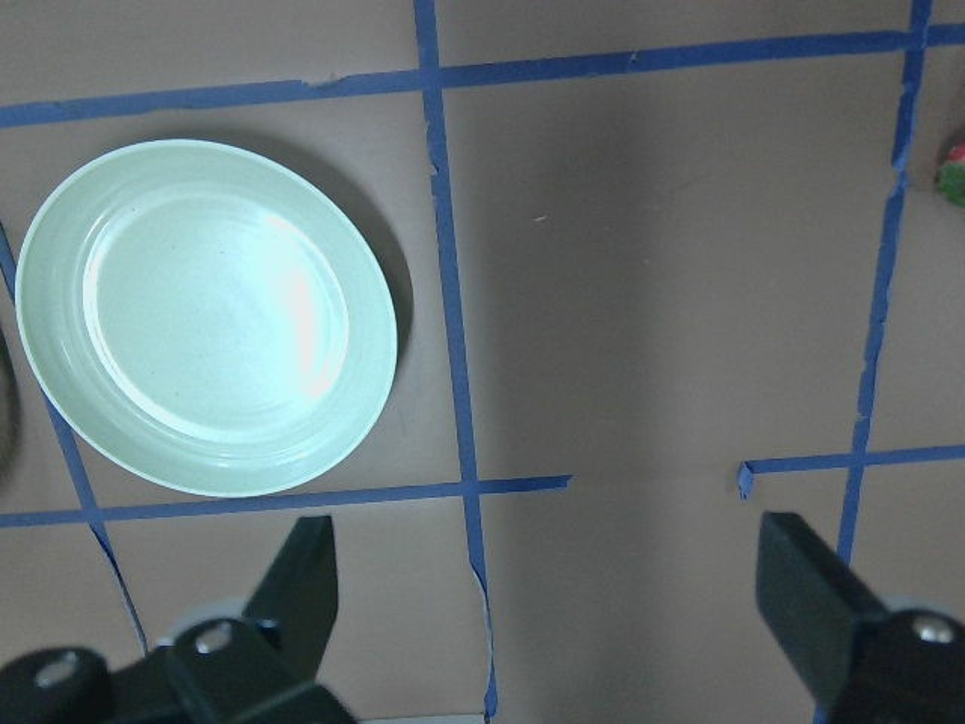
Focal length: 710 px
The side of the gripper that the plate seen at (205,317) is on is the left.
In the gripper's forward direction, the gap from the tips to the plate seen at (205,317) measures 229mm.
